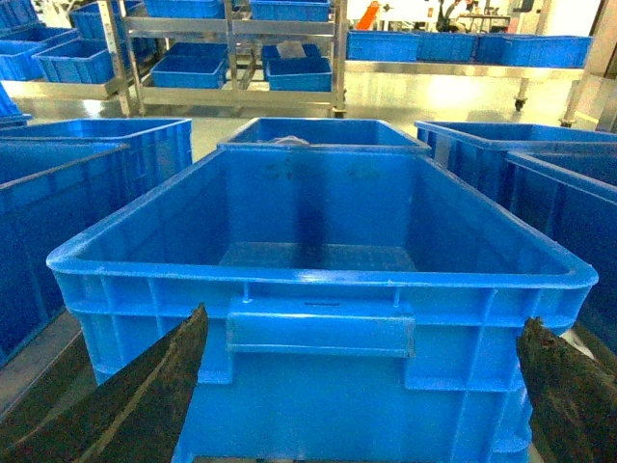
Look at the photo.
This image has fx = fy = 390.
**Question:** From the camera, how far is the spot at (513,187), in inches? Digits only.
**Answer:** 24.2

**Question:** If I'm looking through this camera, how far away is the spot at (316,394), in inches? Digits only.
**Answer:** 9.6

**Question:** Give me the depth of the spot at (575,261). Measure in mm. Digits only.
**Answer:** 234

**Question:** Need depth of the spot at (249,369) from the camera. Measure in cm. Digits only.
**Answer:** 23.7

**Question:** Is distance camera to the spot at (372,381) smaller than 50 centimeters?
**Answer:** yes

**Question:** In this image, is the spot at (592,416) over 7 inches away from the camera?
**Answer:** no

